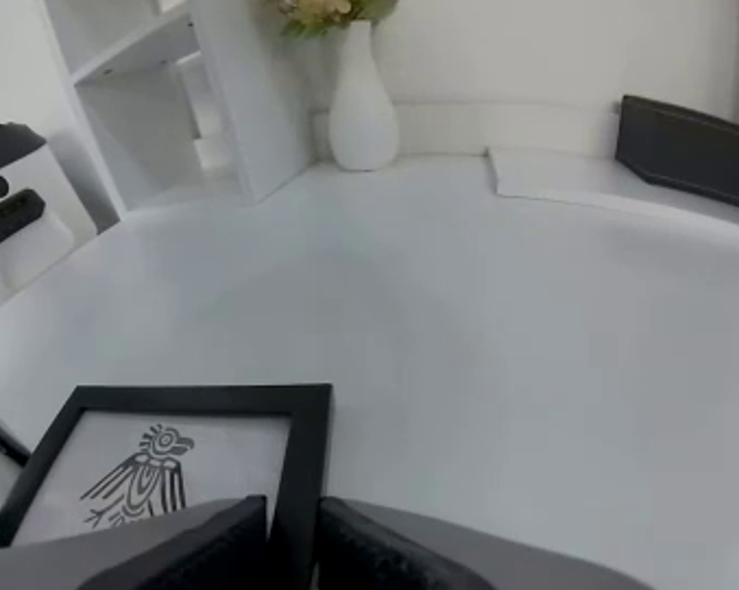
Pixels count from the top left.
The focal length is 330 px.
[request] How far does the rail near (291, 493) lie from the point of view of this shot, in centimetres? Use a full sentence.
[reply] From the lens, the rail near (291, 493) is about 10.6 centimetres away.
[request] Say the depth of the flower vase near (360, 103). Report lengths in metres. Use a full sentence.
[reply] The z-distance from the camera to the flower vase near (360, 103) is 0.428 metres.
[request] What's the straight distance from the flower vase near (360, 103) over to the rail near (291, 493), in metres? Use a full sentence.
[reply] The estimated distance from the rail near (291, 493) to the flower vase near (360, 103) is 0.465 metres.
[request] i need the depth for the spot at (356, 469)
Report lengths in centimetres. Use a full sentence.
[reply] The distance from the camera to the spot at (356, 469) is 12.6 centimetres.
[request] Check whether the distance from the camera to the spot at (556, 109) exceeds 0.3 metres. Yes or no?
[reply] yes
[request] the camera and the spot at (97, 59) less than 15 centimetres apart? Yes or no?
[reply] no
